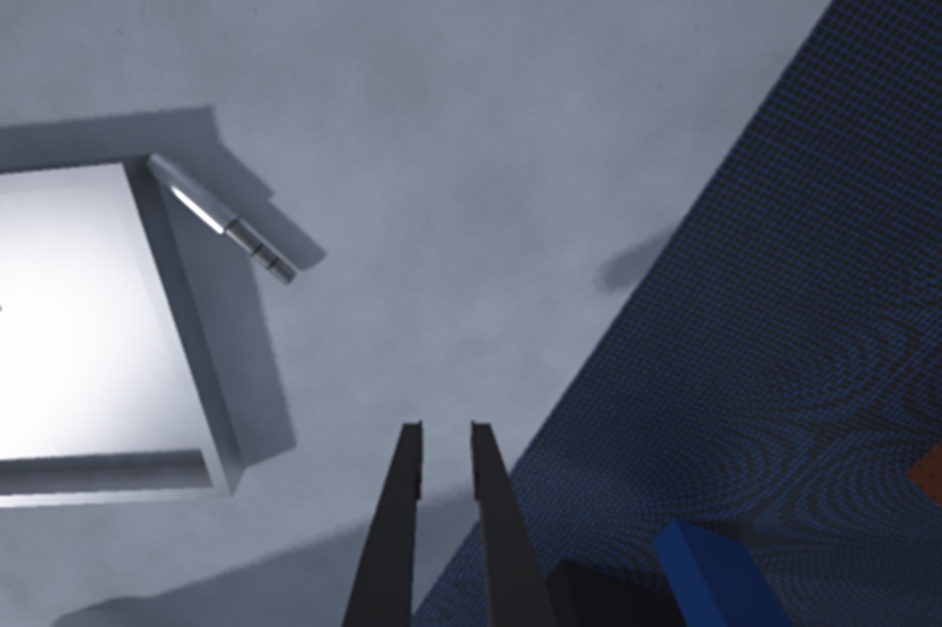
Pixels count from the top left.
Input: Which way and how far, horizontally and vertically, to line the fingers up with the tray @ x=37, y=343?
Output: 17 centimetres left; 1 centimetre up
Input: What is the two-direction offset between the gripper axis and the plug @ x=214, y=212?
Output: 8 centimetres left; 7 centimetres up
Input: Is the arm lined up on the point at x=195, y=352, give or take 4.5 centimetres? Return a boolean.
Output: false
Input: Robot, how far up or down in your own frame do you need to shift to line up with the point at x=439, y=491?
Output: 7 centimetres down
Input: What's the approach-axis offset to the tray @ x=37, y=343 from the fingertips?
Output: about 4 centimetres
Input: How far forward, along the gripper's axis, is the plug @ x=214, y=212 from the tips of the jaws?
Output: about 3 centimetres
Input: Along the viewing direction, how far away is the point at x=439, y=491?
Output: about 23 centimetres
